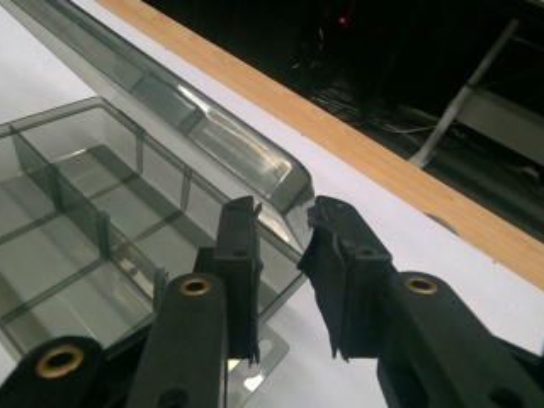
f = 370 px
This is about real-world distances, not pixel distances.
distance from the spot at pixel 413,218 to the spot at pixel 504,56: 1.429 metres.
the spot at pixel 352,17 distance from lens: 1.788 metres.
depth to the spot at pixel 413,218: 0.324 metres.
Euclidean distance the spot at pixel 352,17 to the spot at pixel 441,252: 1.771 metres.
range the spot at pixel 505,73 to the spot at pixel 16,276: 1.744 metres.
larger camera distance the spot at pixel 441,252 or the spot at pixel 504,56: The spot at pixel 504,56.
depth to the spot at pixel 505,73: 1.478 metres.
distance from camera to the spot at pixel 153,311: 0.202 metres.
